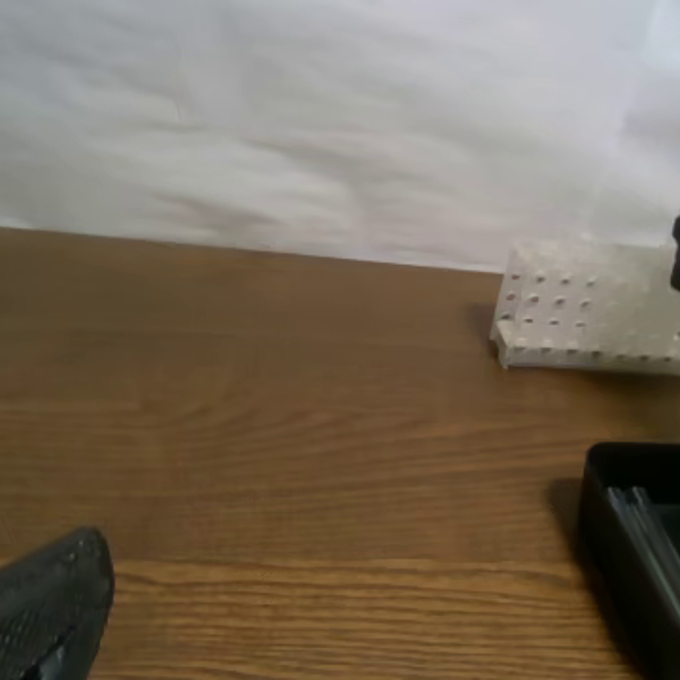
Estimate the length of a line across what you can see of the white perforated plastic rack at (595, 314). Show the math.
True size ≈ 10.2 cm
Edge pixels: (607, 369), (614, 247)
Size in the image = sqrt((614 - 607)^2 + (369 - 247)^2) = 122 px
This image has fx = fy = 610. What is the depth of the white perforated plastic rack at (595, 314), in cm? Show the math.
Distance = focal length * true size / size in the image = 610 * 10.2 / 122 = 51.0 cm
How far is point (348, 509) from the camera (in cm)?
34.4
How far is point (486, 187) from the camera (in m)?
0.623
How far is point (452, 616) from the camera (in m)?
0.294
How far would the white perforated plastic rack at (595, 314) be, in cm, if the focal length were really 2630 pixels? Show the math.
Distance = focal length * true size / size in the image = 2630 * 10.2 / 122 = 219.9 cm
